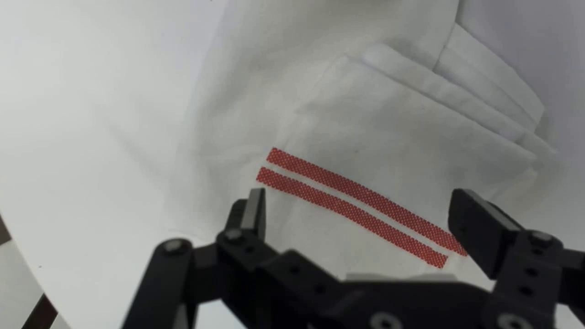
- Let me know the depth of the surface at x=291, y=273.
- ~8.9 cm
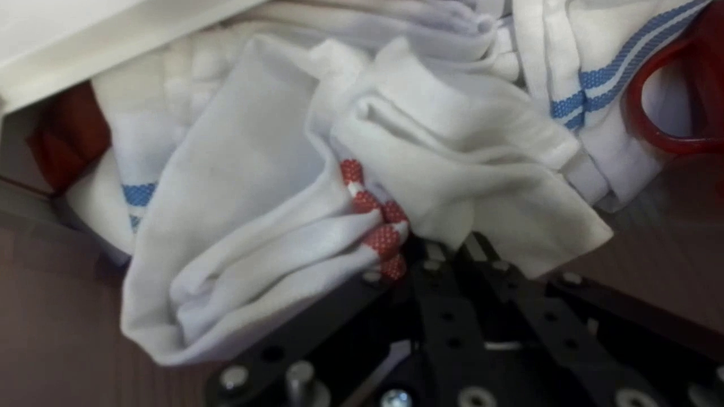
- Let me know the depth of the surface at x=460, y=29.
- ~15.3 cm
